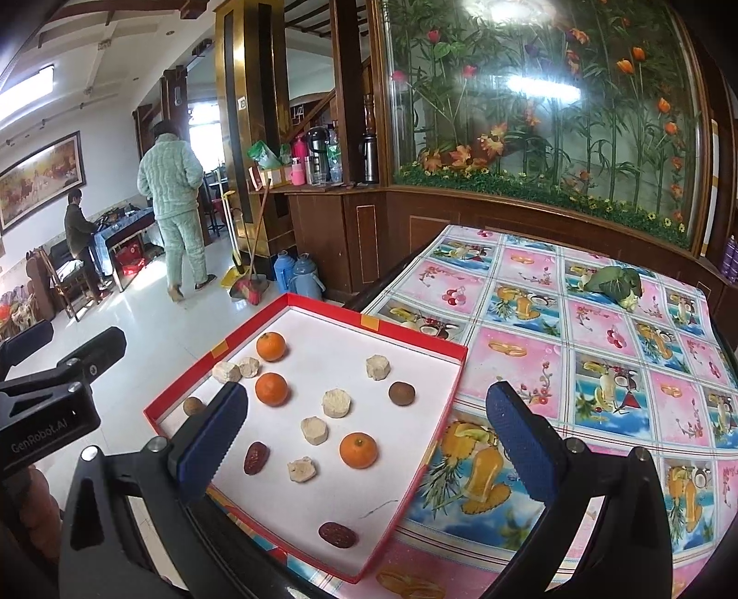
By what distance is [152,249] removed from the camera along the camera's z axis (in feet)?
10.519

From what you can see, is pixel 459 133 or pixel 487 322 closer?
pixel 487 322

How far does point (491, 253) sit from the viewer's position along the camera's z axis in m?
0.574

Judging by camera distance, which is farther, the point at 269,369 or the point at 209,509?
the point at 269,369

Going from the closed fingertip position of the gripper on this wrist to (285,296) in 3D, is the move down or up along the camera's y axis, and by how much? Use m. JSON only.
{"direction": "up", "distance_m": 0.048}

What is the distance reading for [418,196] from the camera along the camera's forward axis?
138.0 centimetres

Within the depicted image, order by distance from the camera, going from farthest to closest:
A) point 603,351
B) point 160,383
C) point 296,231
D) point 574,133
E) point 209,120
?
1. point 209,120
2. point 296,231
3. point 160,383
4. point 574,133
5. point 603,351

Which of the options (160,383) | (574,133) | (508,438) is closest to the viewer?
(508,438)

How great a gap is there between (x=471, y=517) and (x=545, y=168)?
1.426 m

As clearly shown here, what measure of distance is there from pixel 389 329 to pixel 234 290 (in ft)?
6.560

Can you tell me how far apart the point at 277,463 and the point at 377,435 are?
0.311 feet

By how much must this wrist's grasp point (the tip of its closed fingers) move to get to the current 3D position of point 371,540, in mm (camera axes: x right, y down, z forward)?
(3, 144, 31)

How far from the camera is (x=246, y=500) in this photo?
0.181 metres

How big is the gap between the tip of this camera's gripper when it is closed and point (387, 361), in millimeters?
173

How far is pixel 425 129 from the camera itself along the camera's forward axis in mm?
1257

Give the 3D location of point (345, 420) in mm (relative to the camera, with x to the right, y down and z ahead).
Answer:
(-19, 112, 256)

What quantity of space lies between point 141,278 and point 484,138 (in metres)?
3.638

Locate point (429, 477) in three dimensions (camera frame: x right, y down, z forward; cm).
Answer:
(5.5, 15.0, 20.8)

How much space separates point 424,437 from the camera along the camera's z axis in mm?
239

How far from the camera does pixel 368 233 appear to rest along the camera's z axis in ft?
5.203

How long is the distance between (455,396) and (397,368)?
0.237ft

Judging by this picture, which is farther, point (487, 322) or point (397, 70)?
point (397, 70)

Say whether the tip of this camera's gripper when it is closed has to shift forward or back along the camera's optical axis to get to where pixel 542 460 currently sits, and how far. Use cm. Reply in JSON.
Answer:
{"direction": "back", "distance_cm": 7.1}

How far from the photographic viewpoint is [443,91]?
108.5 centimetres

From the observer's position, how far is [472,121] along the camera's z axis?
3.608 feet

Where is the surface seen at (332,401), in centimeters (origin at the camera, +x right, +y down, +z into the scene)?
(-3.1, 9.3, 25.7)

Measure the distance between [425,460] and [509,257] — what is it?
49.4 centimetres
